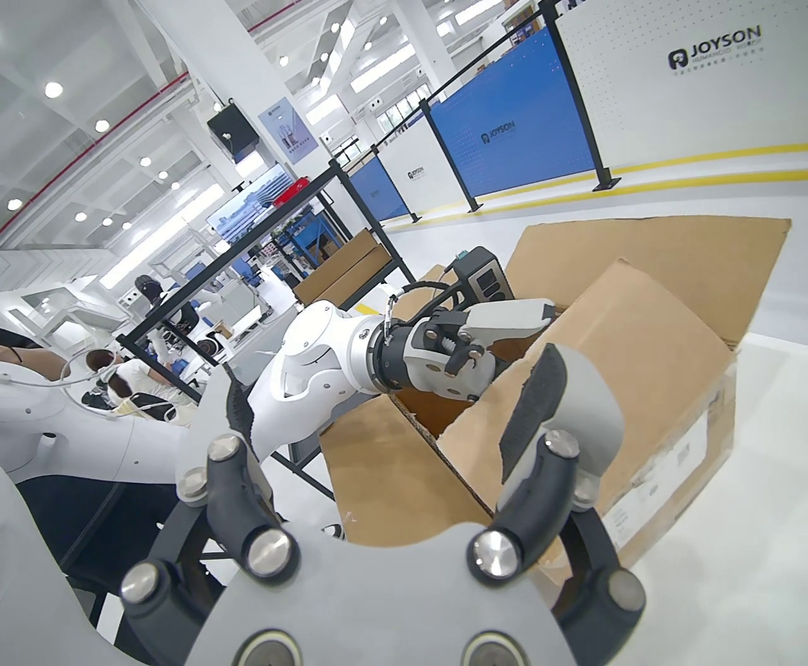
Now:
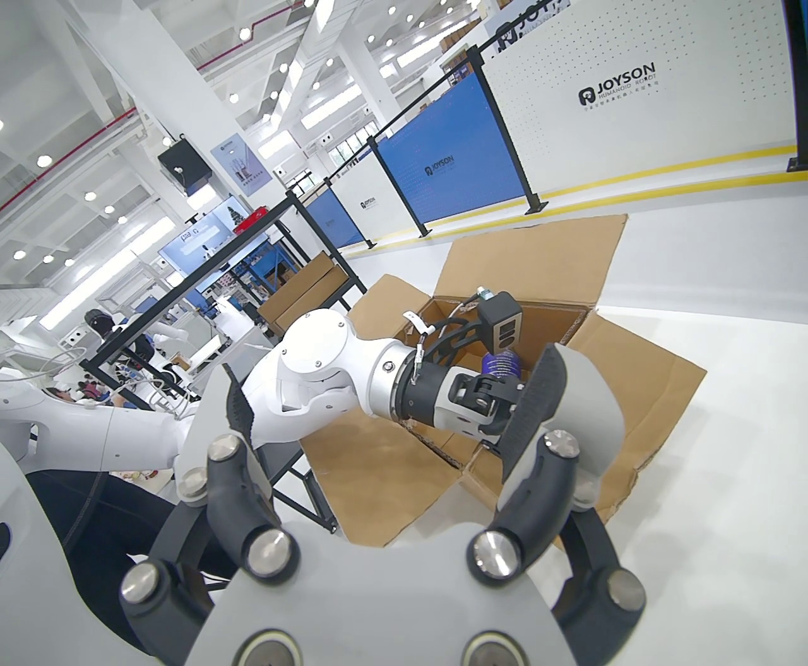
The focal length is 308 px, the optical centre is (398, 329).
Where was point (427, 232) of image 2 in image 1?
[477, 206]
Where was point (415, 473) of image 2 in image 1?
hidden
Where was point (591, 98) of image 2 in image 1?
[682, 62]
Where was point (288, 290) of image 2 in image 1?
[328, 268]
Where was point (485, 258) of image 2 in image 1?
[569, 255]
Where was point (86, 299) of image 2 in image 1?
[140, 262]
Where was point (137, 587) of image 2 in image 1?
on the gripper
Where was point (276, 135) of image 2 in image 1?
[325, 99]
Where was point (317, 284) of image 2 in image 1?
[358, 264]
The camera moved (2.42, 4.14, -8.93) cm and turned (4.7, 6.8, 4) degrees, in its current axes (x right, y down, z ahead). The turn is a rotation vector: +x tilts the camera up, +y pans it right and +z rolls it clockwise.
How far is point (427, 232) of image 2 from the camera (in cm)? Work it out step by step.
Same point in image 1: (477, 206)
Lens distortion: small
Without the rotation = (477, 206) rotated by (-4.7, -6.8, -4) degrees = (430, 233)
Shift in x = 430 − 427 = 3 px, too small to triangulate
Estimated depth ≈ 315.6 cm
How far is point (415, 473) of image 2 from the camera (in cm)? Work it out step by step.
Same point in image 1: hidden, so can't triangulate
Estimated depth ≈ 31.9 cm
